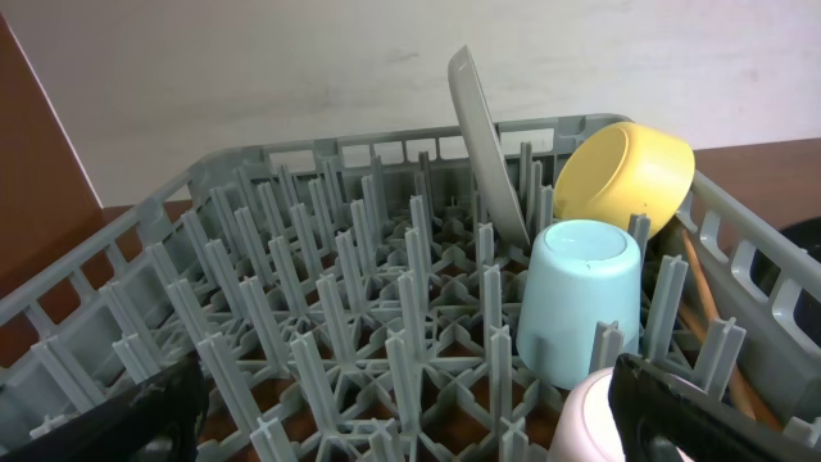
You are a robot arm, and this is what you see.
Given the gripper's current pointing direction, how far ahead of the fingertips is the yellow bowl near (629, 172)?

23 cm

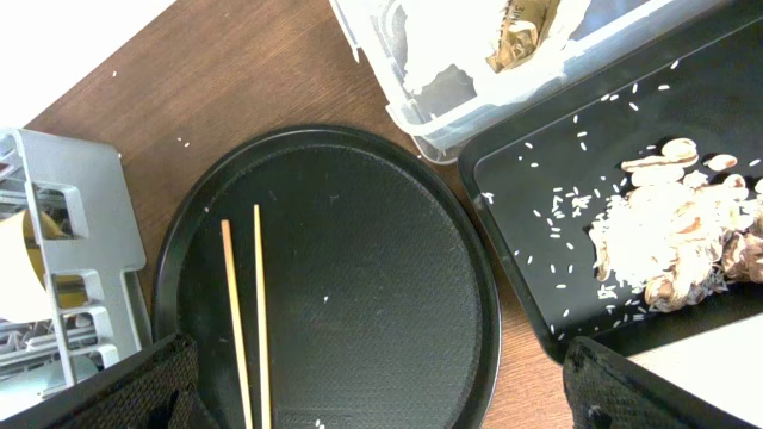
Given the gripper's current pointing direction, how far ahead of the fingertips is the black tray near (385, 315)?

21 cm

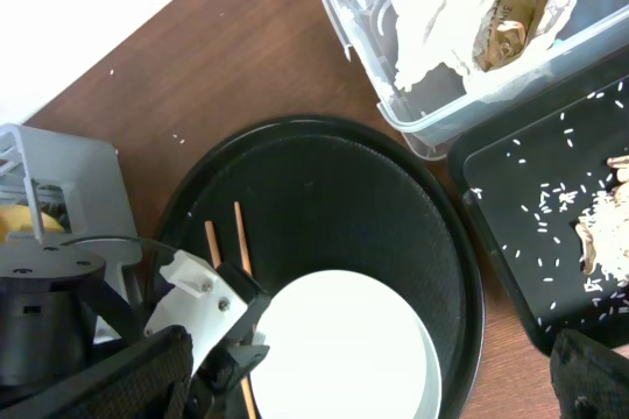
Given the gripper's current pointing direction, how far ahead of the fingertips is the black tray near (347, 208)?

26 cm

